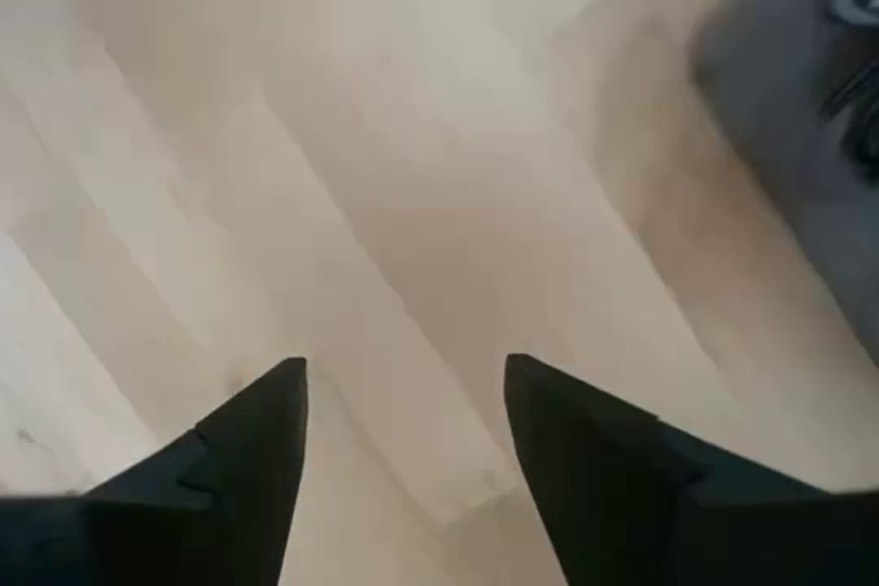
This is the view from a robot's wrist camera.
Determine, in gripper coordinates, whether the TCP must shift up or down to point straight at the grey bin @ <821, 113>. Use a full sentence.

In the gripper's own frame, the vertical direction toward the grey bin @ <821, 113> is up.

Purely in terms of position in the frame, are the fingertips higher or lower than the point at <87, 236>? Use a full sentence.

The fingertips are lower in the frame.

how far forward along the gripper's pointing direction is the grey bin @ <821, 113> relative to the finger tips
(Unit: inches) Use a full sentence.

Moving straight along its axis, the tool tip reaches the level of the grey bin @ <821, 113> after 3.9 in.

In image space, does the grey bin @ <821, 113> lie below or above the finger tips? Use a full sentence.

In the frame, the grey bin @ <821, 113> is above the finger tips.

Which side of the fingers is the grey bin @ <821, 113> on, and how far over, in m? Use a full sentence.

The lateral shift required before the jaws line up with the grey bin @ <821, 113> is 0.150 m right.

